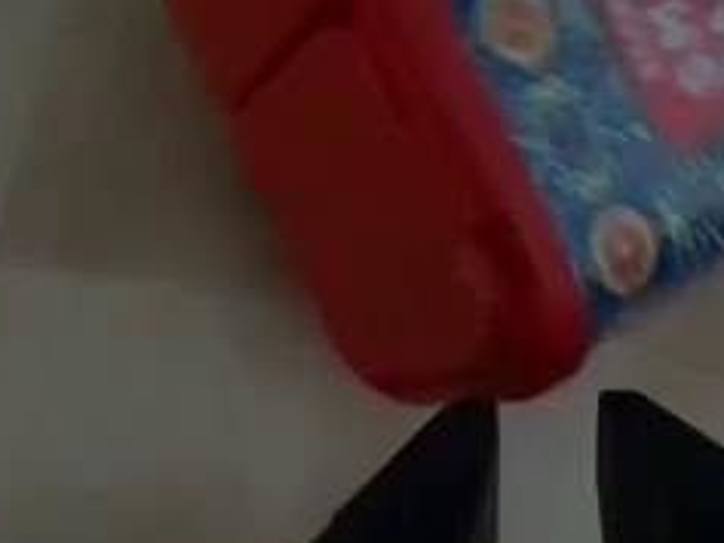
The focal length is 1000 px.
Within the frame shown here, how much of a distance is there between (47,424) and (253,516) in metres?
0.028

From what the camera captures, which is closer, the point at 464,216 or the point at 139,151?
the point at 464,216

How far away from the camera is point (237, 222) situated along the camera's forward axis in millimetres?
140

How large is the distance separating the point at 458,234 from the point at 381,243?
0.013m

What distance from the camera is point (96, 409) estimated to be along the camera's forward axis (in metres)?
0.130

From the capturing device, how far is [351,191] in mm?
101

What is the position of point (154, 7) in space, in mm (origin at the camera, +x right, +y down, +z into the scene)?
(-30, -38, 147)

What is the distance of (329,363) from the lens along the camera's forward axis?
0.136 metres

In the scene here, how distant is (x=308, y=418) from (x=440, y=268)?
0.154 ft

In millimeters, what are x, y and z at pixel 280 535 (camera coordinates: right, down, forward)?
(-10, 34, 129)

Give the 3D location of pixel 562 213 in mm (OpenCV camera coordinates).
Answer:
(18, -5, 88)

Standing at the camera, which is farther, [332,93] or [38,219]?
[38,219]

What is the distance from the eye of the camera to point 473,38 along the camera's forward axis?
8.9 centimetres

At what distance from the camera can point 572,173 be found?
0.089 m

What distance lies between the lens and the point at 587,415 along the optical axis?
14.0 cm

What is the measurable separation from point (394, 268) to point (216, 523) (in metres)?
0.048

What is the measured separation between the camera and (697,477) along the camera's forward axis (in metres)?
0.079

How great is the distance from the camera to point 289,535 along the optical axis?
0.129 meters

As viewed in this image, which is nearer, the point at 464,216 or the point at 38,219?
the point at 464,216

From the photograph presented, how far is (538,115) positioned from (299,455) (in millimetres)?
62

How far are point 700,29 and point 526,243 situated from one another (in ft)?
0.101
